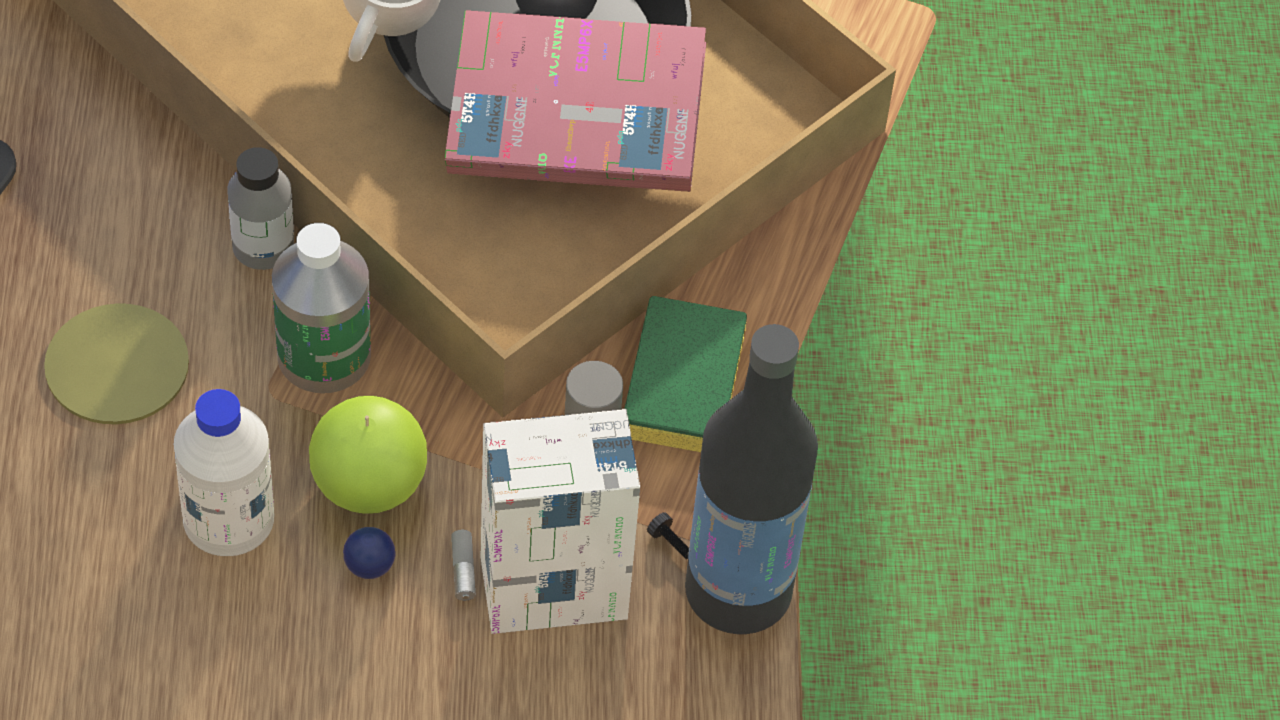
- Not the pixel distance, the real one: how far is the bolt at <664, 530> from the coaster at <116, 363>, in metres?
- roughly 0.42 m
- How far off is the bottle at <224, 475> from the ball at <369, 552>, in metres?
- It comes to 0.12 m.
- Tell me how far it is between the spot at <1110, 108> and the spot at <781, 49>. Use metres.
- ~1.11 m
